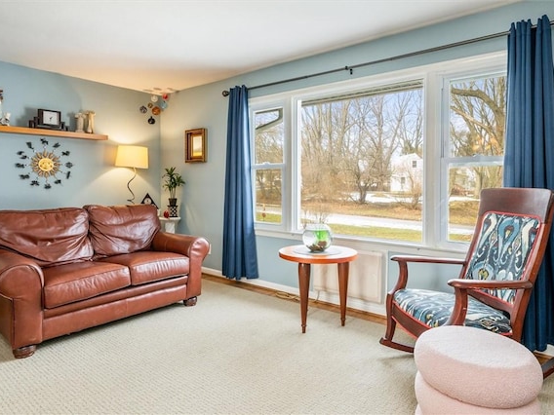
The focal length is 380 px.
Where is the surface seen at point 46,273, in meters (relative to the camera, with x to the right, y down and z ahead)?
(-1.68, 0.48, 2.80)

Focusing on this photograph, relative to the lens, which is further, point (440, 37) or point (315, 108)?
point (315, 108)

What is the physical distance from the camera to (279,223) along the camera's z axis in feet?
13.6

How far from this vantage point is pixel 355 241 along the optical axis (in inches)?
137

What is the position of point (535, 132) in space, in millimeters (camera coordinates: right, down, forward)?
(1670, -481, 2425)

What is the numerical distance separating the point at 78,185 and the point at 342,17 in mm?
3561

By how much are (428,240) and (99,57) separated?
11.8ft

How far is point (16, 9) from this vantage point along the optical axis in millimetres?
2804

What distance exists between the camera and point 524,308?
199 cm

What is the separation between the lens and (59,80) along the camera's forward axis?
442 cm

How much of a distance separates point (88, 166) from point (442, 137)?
3989 millimetres

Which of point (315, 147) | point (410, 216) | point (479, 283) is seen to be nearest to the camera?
point (479, 283)

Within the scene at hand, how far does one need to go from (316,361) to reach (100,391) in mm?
1265

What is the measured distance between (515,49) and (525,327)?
1.85 m

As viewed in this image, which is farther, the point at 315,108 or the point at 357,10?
the point at 315,108

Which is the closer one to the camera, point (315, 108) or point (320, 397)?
point (320, 397)

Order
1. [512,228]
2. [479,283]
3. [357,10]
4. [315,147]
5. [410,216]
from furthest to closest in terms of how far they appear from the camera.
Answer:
[315,147] → [410,216] → [357,10] → [512,228] → [479,283]

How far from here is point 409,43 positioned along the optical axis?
3103 mm

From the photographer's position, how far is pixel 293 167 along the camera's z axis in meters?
3.96

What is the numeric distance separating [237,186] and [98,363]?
7.42ft

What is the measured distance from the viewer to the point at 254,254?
4.21m

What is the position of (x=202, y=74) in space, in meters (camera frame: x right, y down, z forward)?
(-0.86, -1.54, 4.40)

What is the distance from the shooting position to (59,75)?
14.5 ft
